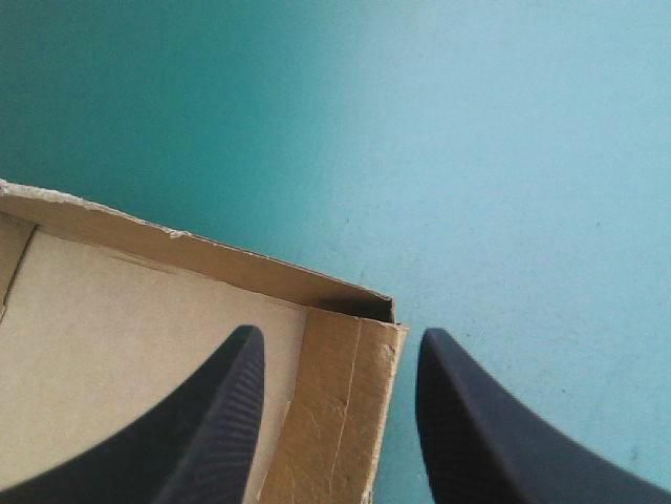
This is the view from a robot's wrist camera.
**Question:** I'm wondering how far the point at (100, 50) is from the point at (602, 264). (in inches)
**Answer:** 15.5 in.

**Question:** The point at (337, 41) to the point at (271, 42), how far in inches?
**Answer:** 2.0 in.

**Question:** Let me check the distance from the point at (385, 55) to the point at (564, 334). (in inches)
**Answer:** 9.2 in.

